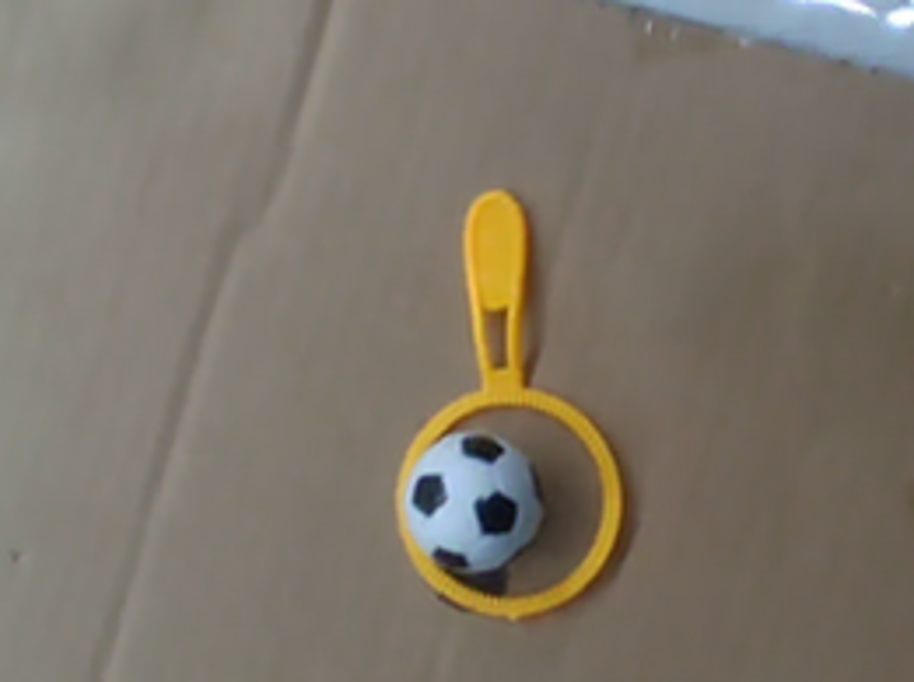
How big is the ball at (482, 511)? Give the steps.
Physical span ≈ 3.4 cm
Edges: (424, 453), (521, 550)
Span in the image = √((521 − 424)² + (550 − 453)²) = 137 px
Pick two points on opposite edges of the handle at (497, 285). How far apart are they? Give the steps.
Physical span ≈ 5.3 cm
Edges: (497, 190), (497, 389)
Span in the image = 389 − 190 = 199 px
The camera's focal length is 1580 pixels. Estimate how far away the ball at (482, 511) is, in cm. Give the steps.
Distance = focal length × physical span / span in the image = 1580 × 3.4 / 137 = 39.2 cm
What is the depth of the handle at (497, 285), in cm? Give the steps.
Distance = focal length × physical span / span in the image = 1580 × 5.3 / 199 = 42.1 cm
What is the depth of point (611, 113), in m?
0.418
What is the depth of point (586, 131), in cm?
41.8
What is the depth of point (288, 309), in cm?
42.4
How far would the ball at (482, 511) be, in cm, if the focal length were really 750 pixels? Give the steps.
Distance = focal length × physical span / span in the image = 750 × 3.4 / 137 = 18.6 cm
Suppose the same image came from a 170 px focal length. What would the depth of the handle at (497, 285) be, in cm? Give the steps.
Distance = focal length × physical span / span in the image = 170 × 5.3 / 199 = 4.5 cm
